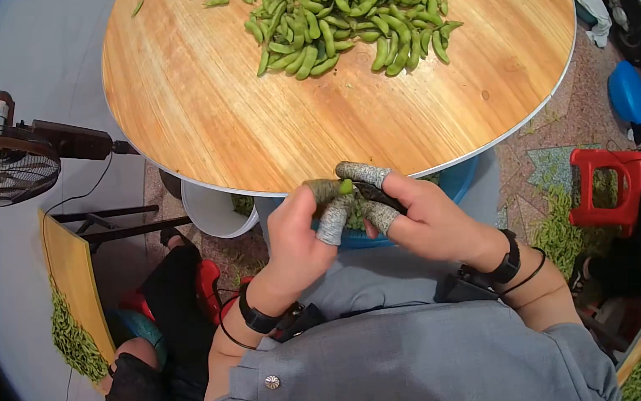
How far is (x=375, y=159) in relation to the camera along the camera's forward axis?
0.285m

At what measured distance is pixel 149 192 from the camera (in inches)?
50.86

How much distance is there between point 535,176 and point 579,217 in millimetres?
390

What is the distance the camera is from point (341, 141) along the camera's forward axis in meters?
0.290

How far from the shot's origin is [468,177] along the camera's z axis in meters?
0.392

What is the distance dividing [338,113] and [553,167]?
124.7cm

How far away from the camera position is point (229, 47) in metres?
0.308

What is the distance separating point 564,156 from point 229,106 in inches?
57.19

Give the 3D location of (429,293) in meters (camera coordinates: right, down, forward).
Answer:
(0.131, 0.118, 0.281)

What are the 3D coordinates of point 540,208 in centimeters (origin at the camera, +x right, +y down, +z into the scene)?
(104.2, 7.2, 88.7)

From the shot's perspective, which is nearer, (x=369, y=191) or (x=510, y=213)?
(x=369, y=191)

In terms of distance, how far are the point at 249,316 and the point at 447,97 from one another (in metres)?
0.352

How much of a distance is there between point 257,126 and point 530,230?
1254 mm

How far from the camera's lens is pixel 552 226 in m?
0.857

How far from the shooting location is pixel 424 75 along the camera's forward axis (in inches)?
10.40

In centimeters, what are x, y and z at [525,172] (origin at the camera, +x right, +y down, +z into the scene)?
(94.9, -10.6, 90.5)

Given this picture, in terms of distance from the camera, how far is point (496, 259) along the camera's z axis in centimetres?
20.3

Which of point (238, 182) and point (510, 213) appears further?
point (510, 213)

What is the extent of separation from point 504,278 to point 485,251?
0.064 metres

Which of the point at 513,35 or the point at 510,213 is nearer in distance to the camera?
the point at 513,35

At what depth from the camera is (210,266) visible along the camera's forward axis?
1186mm
